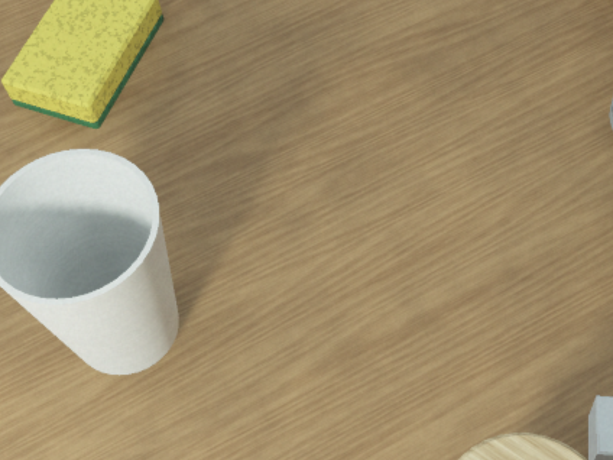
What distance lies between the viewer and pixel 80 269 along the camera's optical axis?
1.972ft

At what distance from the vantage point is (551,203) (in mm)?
628

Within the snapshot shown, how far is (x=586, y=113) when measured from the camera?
2.162ft

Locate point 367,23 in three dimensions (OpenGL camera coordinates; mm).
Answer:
(41, 137, -712)

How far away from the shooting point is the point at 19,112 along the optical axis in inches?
27.55

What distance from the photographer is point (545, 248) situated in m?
0.613

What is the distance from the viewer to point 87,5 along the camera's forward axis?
70.7 centimetres

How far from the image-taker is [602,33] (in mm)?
690

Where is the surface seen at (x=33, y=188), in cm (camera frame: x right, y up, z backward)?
(-13.7, 2.1, -54.4)

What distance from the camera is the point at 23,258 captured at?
55.4cm
